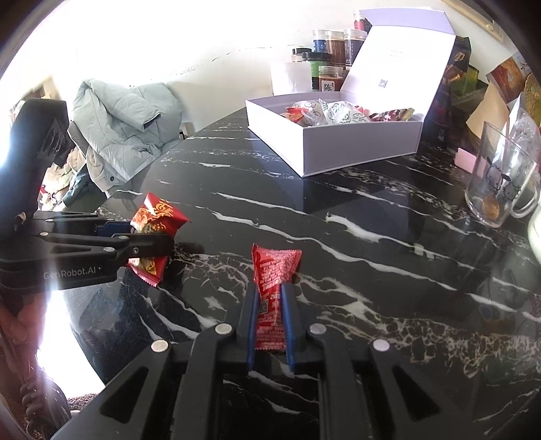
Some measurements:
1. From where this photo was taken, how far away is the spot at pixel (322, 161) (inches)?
The spot at pixel (322, 161) sits about 8.7 in away.
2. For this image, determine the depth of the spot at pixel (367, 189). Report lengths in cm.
Looks like 20.4 cm.
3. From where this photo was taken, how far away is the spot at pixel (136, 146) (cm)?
About 63.6 cm.
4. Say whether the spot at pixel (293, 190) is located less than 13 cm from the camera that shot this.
No
